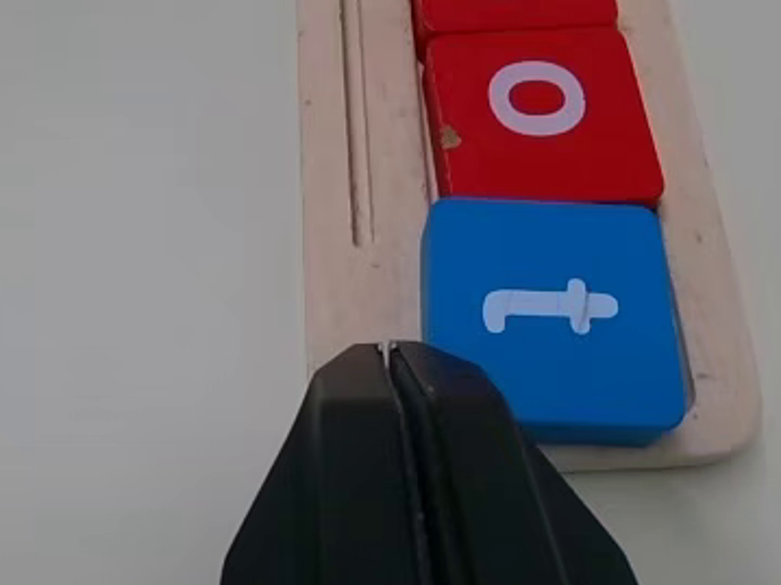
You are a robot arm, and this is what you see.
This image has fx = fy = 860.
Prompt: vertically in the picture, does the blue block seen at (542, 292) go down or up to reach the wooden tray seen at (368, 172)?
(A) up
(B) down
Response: (A)

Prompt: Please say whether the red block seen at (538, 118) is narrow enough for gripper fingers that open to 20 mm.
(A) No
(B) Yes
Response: (A)

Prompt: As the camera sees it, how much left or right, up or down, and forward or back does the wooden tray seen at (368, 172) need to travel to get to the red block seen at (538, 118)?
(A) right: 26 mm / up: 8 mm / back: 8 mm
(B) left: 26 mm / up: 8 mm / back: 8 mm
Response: (A)

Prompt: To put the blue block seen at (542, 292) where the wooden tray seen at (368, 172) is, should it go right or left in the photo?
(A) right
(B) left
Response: (B)

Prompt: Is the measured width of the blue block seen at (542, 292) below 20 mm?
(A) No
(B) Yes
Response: (A)

